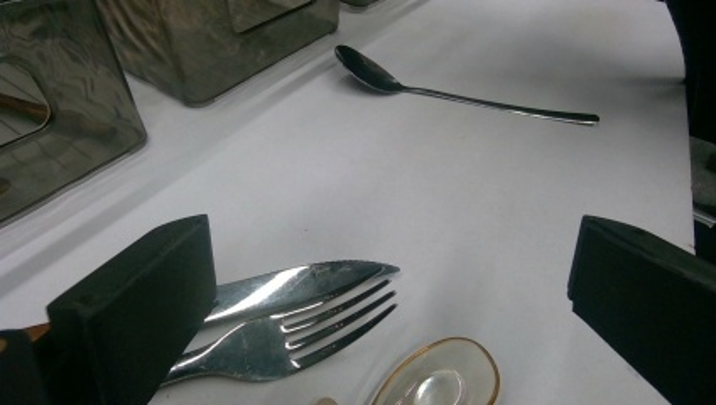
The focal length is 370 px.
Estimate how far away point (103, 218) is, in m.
0.160
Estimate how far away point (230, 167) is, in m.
0.188
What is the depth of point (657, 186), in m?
0.213
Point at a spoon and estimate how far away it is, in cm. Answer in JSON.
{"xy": [362, 66], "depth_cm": 23.8}
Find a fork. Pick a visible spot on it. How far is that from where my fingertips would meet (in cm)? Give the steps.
Where the fingertips would meet: at (389, 227), depth ≈ 11.4 cm
Fork: at (254, 355), depth ≈ 12.6 cm
Ahead = object depth − fingertip depth = 12.6 − 11.4 = 1.2 cm
Right of the fingertips ≈ -4.5 cm
Down from the fingertips ≈ 4.5 cm
Straight-line distance = √(ahead² + right² + down²) = √(1.2² + (-4.5)² + 4.5²) = 6.5 cm
